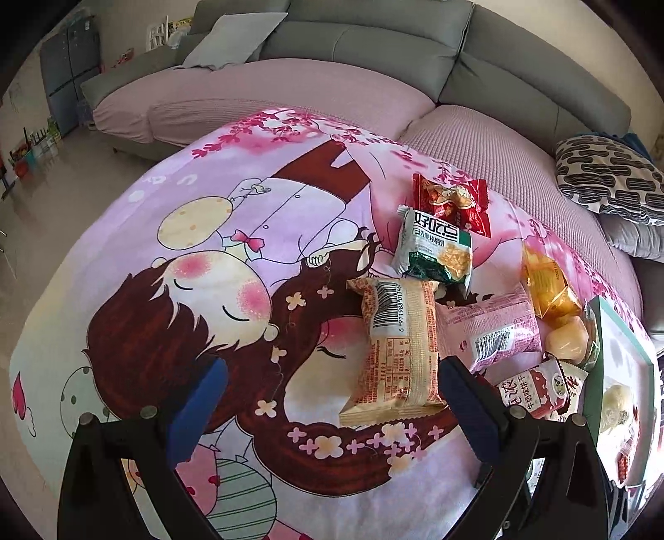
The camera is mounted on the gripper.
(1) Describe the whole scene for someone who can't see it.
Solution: Several wrapped snacks lie on a round surface covered with a pink and white cloth printed with cartoon figures, with a tray at the right edge. Behind it is a grey sofa with pink seat covers and some cushions. Two dark gripper fingers reach in from the bottom of the view.
(2) For this image, determine the depth of pixel 301,177. A rough figure will do. Say it as you would aloud.
Solution: twenty-three centimetres
(3) How far is the green-and-white cracker packet located at 436,245 from me, looking through this camera? A rough figure will do. Say it as you would aloud.
Solution: nineteen centimetres
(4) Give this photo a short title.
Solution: Wrapped snacks on a cartoon-print tablecloth
(5) How far into the scene is the pink cartoon-print cloth located at 199,233, counting from the camera? A rough figure will do. Say it as you would aloud.
Solution: eighteen centimetres
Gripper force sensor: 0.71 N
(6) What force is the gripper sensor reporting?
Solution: The gripper force sensor reports 0.71 N.
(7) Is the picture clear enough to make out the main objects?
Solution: Yes, the main objects are reasonably sharp and evenly lit.
